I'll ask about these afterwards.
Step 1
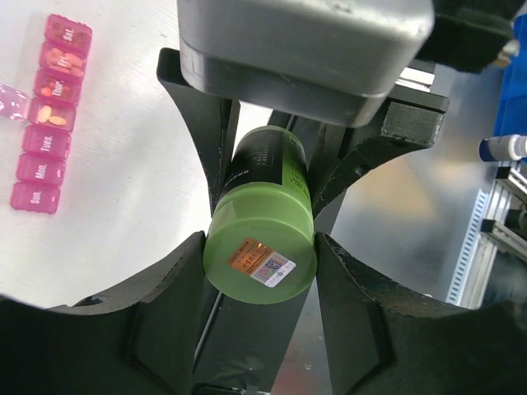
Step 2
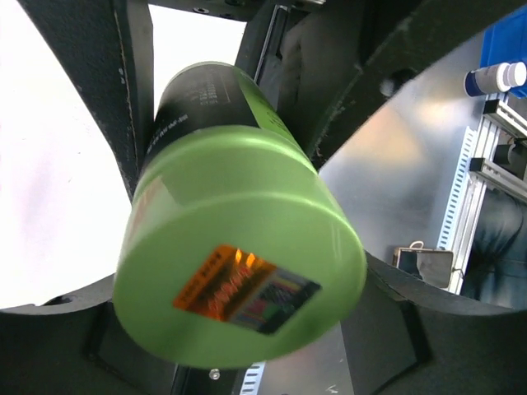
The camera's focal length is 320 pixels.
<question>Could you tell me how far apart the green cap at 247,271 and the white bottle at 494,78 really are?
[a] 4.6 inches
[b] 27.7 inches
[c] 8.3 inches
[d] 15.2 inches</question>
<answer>b</answer>
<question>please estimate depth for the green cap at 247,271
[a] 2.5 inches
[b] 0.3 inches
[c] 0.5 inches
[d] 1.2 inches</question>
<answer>a</answer>
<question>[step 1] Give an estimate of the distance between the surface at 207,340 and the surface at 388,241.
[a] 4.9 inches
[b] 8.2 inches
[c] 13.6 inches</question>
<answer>c</answer>
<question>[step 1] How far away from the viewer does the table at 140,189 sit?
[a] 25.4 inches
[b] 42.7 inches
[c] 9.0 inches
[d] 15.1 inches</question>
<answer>d</answer>
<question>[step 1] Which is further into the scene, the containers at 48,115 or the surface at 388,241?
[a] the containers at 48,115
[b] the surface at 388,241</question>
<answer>b</answer>
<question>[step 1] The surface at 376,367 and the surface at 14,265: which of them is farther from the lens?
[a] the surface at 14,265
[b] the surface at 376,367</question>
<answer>a</answer>
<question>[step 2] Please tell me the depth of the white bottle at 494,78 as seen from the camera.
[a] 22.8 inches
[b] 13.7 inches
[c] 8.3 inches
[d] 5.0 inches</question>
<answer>a</answer>
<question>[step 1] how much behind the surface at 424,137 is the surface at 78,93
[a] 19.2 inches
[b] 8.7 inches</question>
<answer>b</answer>
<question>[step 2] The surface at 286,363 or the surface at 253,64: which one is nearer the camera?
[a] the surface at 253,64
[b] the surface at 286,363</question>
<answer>a</answer>
